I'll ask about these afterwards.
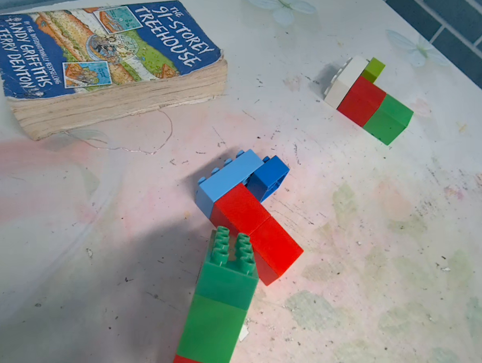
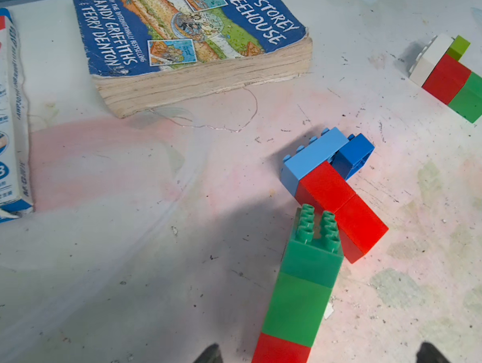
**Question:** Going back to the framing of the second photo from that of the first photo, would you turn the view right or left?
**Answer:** Left.

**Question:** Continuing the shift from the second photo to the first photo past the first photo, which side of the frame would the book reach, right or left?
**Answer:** Left.

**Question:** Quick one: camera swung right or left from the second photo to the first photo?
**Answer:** Right.

